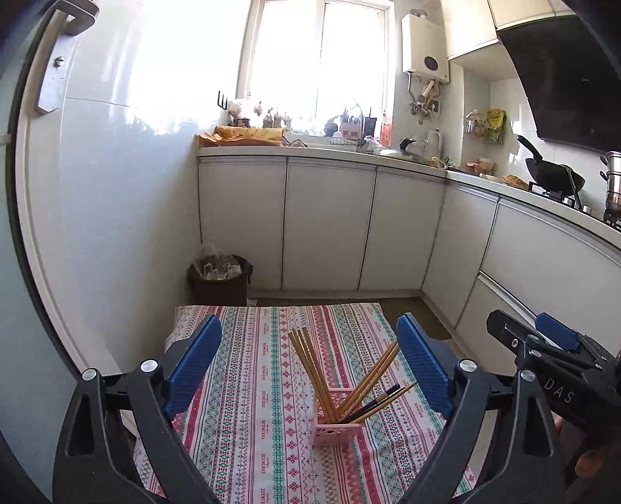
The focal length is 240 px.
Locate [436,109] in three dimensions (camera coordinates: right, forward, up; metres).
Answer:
(0.935, 1.359, 1.068)

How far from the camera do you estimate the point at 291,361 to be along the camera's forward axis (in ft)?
1.684

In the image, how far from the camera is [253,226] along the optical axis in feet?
3.517

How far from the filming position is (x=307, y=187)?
40.41 inches

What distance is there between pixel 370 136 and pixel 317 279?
0.986 meters

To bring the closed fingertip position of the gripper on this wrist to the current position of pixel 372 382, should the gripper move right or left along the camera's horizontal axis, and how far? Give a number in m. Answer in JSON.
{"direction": "right", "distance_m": 0.095}

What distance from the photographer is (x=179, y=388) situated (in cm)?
6.8

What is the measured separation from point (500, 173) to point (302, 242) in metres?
1.367

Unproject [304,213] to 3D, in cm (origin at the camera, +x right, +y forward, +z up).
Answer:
(-2.5, 107.3, 18.0)

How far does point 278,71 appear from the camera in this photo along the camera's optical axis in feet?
4.374

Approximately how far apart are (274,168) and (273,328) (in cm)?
67.6

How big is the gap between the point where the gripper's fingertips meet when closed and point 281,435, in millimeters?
364

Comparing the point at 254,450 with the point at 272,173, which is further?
the point at 272,173

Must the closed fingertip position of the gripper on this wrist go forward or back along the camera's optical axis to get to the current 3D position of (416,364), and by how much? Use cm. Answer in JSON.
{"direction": "back", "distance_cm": 3.9}

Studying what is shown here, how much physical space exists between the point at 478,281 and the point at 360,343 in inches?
25.71

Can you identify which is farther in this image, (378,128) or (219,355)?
(378,128)

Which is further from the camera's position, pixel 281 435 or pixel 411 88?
pixel 411 88

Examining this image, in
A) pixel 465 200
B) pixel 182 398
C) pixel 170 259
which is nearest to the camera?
pixel 182 398

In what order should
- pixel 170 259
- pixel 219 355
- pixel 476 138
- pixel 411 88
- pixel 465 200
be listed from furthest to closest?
pixel 411 88 → pixel 476 138 → pixel 465 200 → pixel 170 259 → pixel 219 355

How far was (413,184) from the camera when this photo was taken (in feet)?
3.472

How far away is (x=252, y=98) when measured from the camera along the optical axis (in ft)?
4.516

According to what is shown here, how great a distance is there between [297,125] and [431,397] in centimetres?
167.8

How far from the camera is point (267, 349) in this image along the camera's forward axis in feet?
1.773

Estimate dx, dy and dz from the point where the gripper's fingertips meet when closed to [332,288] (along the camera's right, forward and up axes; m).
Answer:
(0.117, 1.122, -0.148)

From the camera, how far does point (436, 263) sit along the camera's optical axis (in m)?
1.168

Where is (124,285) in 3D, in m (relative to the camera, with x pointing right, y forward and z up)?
(-0.455, 0.452, -0.077)

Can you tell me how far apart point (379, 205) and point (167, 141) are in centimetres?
93.1
